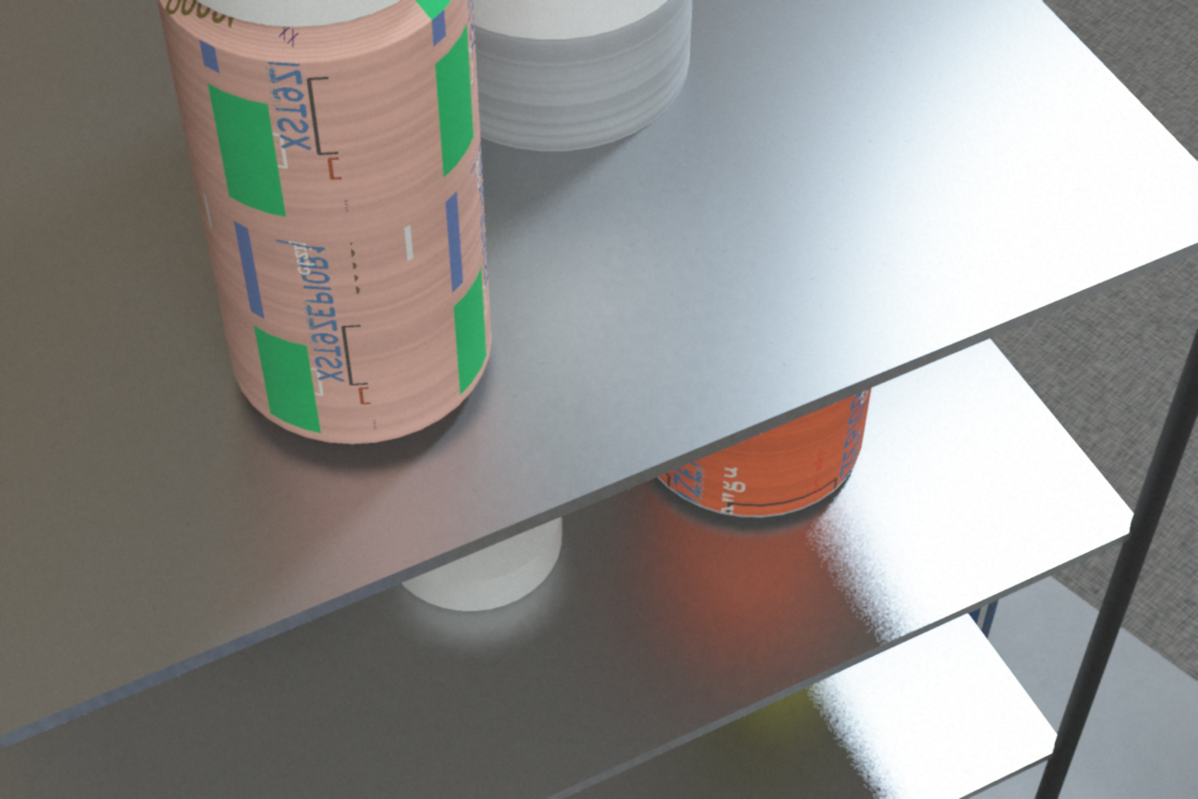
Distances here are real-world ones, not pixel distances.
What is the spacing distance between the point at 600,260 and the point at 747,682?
0.501 ft

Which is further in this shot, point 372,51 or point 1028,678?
point 1028,678

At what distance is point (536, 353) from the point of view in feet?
1.735

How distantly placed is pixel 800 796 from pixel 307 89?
425mm

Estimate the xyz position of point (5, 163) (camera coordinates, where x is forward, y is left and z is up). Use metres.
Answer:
(0.569, 0.159, 0.063)

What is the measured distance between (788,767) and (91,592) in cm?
35.3

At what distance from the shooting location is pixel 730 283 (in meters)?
0.544

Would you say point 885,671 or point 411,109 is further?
point 885,671

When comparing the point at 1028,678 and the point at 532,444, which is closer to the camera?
the point at 532,444

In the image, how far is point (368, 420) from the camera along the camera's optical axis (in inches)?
19.57

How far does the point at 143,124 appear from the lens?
1.899ft

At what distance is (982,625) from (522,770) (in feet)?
1.263

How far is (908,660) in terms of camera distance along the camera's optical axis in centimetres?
80.0

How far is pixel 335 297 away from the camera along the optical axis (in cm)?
46.2

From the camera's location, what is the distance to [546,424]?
0.515 meters

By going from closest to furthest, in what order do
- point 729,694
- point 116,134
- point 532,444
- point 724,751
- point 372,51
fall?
1. point 372,51
2. point 532,444
3. point 116,134
4. point 729,694
5. point 724,751

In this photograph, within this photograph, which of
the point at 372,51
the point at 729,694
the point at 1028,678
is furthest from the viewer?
the point at 1028,678

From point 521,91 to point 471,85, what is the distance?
11.0 centimetres

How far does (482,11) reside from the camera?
0.540 metres

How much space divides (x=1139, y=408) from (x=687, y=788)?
1159 millimetres

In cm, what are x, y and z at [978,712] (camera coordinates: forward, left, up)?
(78.6, -14.0, -11.6)

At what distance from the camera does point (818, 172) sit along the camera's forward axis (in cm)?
56.8

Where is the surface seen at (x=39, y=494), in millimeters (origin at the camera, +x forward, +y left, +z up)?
(501, 132, -22)
